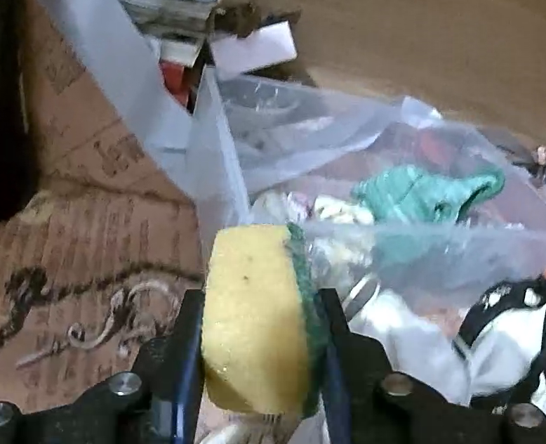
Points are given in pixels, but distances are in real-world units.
line length pixel (530, 237) to pixel (112, 293): 24.8 centimetres
yellow-green foam sponge position in the image: (260, 317)
pixel (122, 65) depth (from camera): 26.9 centimetres
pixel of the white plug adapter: not in view
